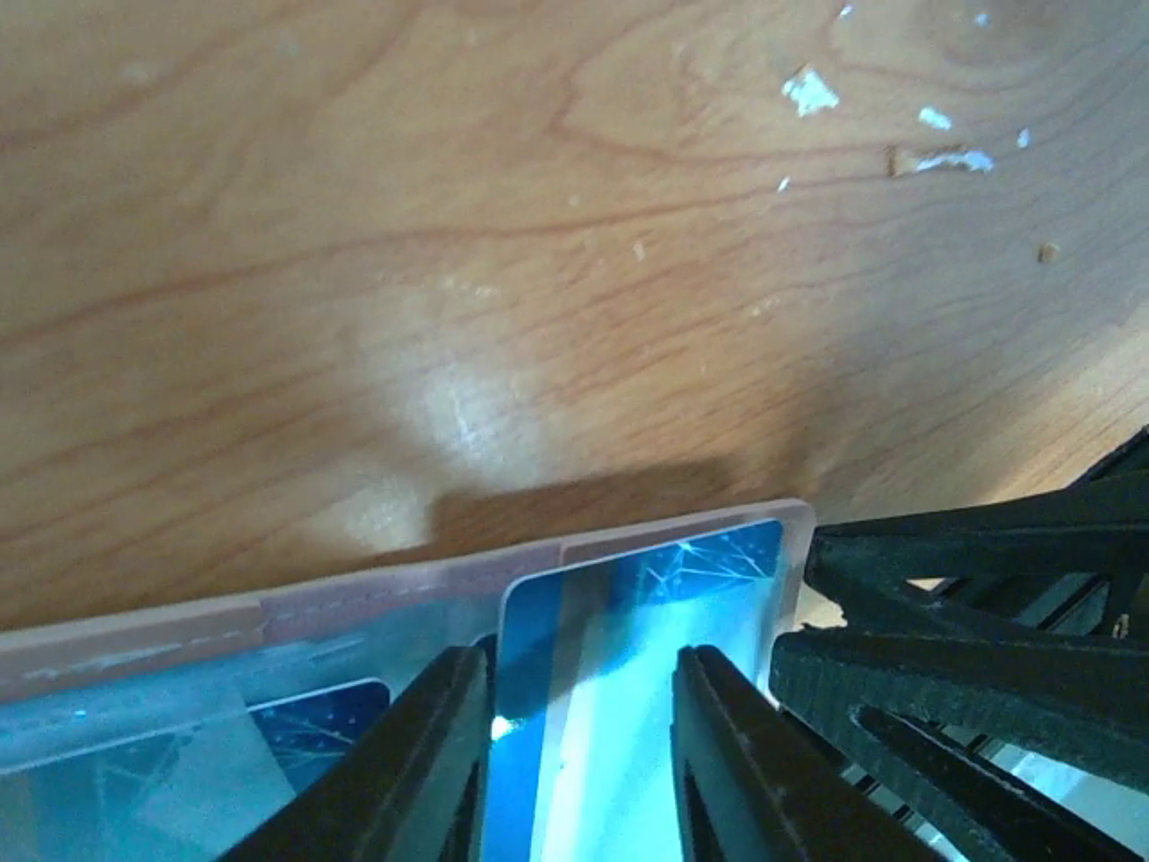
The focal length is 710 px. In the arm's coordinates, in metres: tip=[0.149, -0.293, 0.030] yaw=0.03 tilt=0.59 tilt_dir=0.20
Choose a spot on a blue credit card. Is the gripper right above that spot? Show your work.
Blue credit card: at (593, 636)
Going straight down, the gripper lands at: (547, 658)
Offset right in the image ≈ 0.008 m
Offset up in the image ≈ 0.001 m
Image right, in the arm's axes = (cos(yaw), sin(yaw)) = (cos(0.03), sin(0.03)) = (1.000, 0.030)
Image up, in the arm's axes = (-sin(yaw), cos(yaw)) = (-0.030, 1.000)
Move = offset right × image right + offset up × image up = 0.008 × (1.000, 0.030) + 0.001 × (-0.030, 1.000) = (0.008, 0.001) m
Target = tip + move = (0.149, -0.293) + (0.008, 0.001) = (0.157, -0.292) m
Length of the move = √(0.008² + 0.001²) = 0.008 m
Lined up (within 0.02 m)? 0.008 < 0.02, so yes
